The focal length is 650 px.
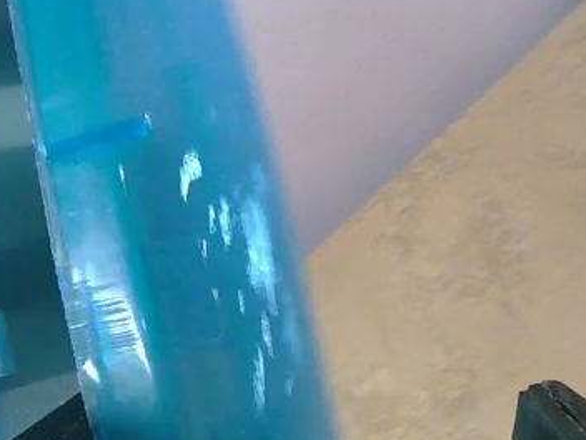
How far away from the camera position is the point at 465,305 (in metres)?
0.573

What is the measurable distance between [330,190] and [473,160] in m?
0.189

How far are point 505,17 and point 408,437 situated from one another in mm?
531

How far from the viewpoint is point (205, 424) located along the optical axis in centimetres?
8.2

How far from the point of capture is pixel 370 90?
2.539 feet

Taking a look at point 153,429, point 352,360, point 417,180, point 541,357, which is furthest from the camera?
point 417,180

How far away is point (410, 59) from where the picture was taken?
774 millimetres

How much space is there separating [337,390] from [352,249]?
17.9 cm

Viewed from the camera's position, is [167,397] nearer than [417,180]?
Yes

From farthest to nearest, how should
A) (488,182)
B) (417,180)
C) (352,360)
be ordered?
(417,180), (488,182), (352,360)

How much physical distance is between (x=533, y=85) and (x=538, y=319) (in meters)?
0.315

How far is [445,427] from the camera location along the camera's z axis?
50.7 cm

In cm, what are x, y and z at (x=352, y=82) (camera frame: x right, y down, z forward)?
(7.0, -16.3, 76.3)

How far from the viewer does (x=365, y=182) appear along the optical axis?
82.0 centimetres

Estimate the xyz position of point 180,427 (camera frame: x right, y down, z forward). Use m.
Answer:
(-0.013, 0.025, 0.079)

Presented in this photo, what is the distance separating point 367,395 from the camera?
580 mm

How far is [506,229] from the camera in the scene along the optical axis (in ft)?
1.967

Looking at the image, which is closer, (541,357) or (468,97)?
(541,357)

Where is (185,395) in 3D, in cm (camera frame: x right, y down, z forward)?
(-1.3, 2.1, 8.0)

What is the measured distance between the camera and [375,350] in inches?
23.90

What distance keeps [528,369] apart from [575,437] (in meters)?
0.447

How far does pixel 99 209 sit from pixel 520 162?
62.5 centimetres

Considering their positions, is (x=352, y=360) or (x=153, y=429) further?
(x=352, y=360)
